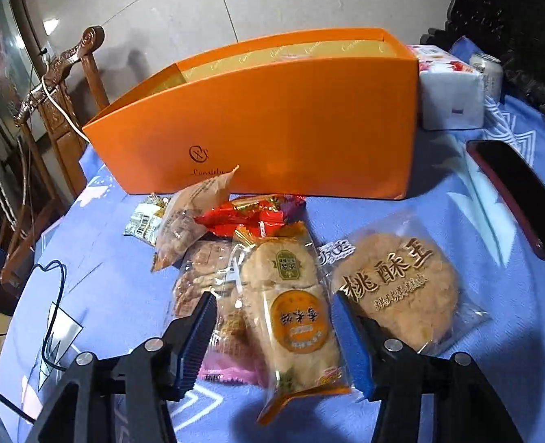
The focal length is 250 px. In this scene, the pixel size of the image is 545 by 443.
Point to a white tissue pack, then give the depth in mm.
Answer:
[450,94], 201 mm

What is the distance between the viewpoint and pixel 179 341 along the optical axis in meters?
0.08

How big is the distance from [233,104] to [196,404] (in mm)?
199

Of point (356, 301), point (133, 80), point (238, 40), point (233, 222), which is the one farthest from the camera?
point (133, 80)

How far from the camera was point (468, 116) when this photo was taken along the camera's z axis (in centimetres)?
21.1

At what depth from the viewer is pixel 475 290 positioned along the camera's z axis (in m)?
0.12

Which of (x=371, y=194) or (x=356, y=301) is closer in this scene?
(x=356, y=301)

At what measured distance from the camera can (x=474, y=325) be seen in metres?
0.11

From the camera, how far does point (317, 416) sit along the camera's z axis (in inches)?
4.00

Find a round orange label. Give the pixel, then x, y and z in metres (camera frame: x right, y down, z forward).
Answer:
(294, 313), at (0.010, 0.043, 0.112)

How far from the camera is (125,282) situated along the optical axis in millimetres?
201

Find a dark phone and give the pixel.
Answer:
[517,196]

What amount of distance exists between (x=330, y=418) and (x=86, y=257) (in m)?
0.30

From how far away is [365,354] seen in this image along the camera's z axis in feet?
0.23

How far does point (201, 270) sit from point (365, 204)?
13.5 cm

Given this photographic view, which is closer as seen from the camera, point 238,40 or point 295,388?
point 295,388

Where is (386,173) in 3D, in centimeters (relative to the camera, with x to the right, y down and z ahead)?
(8.4, -3.6, 17.0)

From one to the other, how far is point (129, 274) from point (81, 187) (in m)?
0.68

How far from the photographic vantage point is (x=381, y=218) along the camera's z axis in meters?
0.18

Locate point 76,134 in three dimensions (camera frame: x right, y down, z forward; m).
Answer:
(-0.567, -0.259, 0.530)

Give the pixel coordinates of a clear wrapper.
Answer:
(395, 289)
